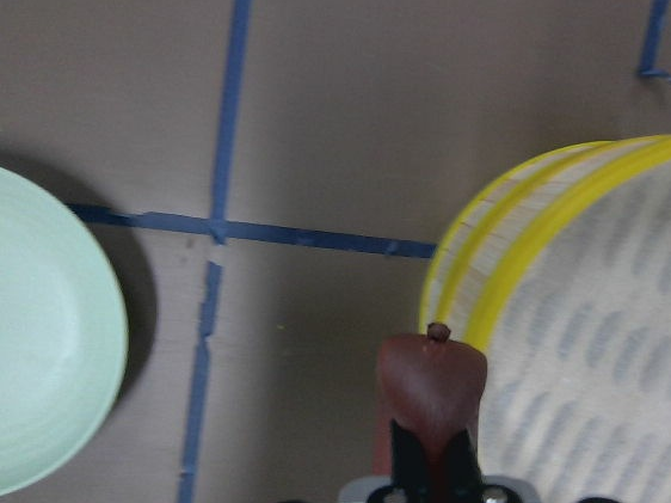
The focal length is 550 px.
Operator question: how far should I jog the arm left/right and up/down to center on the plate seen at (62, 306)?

0.205 m to the left, then 0.010 m up.

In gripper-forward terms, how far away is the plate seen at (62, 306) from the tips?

0.167 m.

